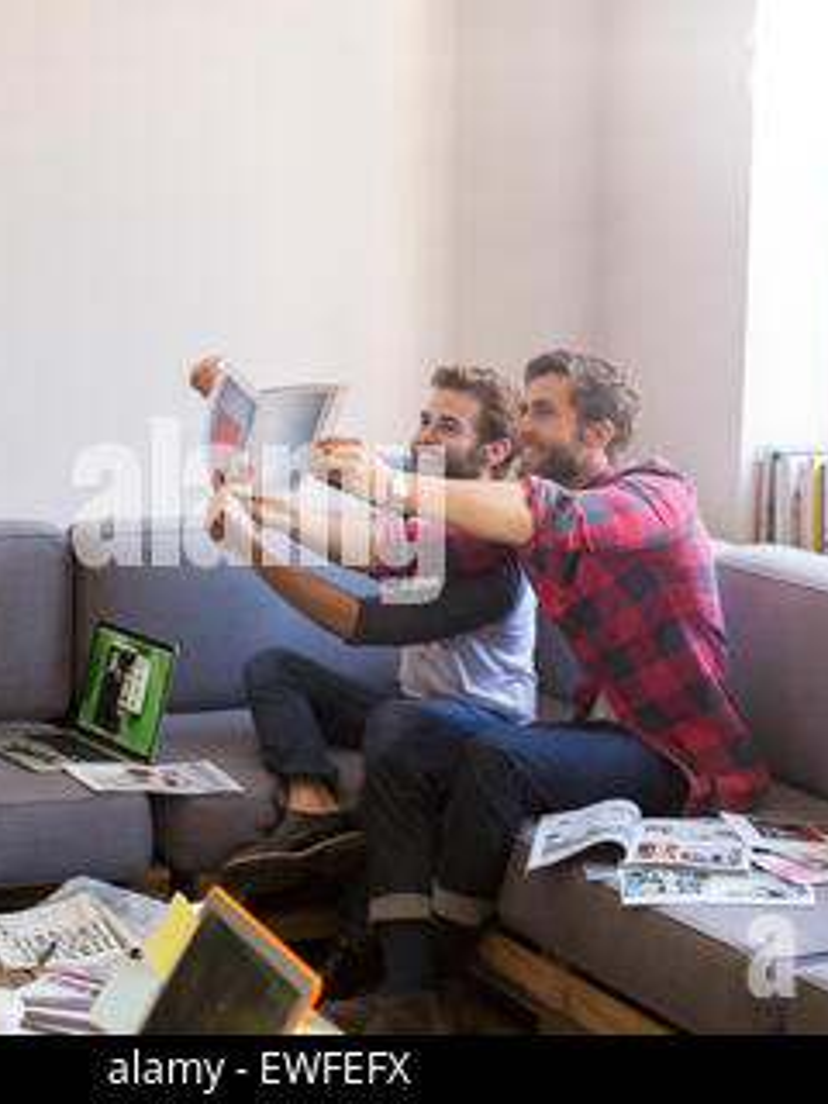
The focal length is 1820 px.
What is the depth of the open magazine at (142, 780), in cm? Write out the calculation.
Opposite edges: (69, 776), (233, 777)
Real span ≈ 27.5 cm
Span in pixels = √((233 − 69)² + (777 − 776)²) = 164 px
Depth = focal length × real span / span in pixels = 1820 × 27.5 / 164 = 305.2 cm
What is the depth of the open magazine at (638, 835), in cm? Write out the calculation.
Opposite edges: (527, 835), (752, 835)
Real span ≈ 32.6 cm
Span in pixels = 752 − 527 = 225 px
Depth = focal length × real span / span in pixels = 1820 × 32.6 / 225 = 263.7 cm
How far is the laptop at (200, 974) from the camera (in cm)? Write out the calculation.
Opposite edges: (102, 989), (322, 989)
Real span ≈ 18.0 cm
Span in pixels = 322 − 102 = 220 px
Depth = focal length × real span / span in pixels = 1820 × 18.0 / 220 = 148.9 cm
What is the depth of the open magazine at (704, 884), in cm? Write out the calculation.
Opposite edges: (617, 886), (813, 888)
Real span ≈ 26.9 cm
Span in pixels = √((813 − 617)² + (888 − 886)²) = 196 px
Depth = focal length × real span / span in pixels = 1820 × 26.9 / 196 = 249.8 cm
